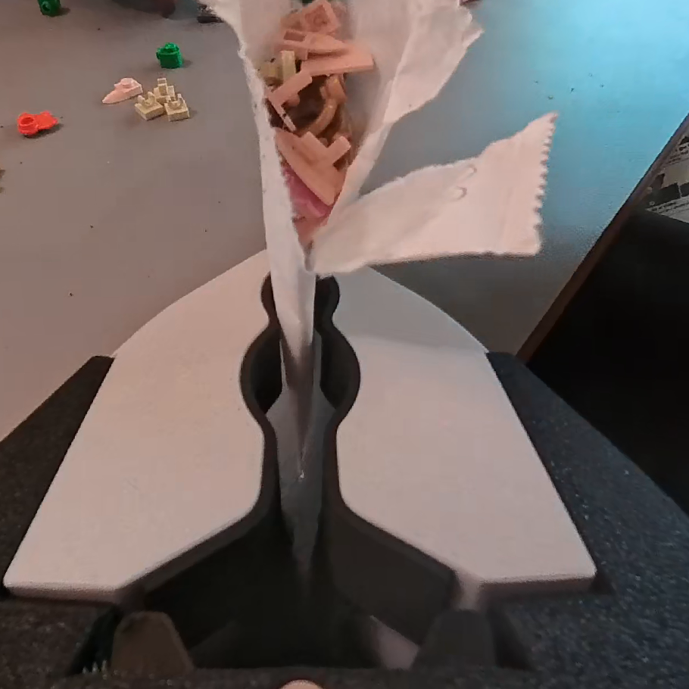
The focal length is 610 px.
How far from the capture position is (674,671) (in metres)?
0.061

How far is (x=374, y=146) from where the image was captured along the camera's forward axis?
109 mm

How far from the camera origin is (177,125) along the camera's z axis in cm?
22.3

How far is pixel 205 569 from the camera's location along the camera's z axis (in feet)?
0.224

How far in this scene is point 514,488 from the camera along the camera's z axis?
0.252 ft

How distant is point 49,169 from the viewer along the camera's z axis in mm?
206

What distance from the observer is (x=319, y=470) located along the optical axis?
0.145 meters

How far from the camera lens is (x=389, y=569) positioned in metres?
0.071
